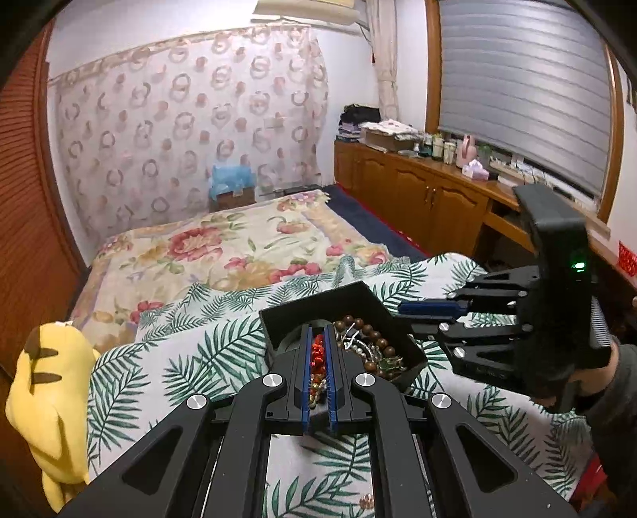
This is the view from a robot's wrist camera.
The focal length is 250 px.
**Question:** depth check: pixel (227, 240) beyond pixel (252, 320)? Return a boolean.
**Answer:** true

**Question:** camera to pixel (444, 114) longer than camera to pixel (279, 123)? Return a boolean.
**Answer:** false

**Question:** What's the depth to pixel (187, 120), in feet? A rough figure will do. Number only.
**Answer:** 5

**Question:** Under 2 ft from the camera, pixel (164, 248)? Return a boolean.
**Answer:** false

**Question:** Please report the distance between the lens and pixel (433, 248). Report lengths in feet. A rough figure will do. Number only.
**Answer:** 5

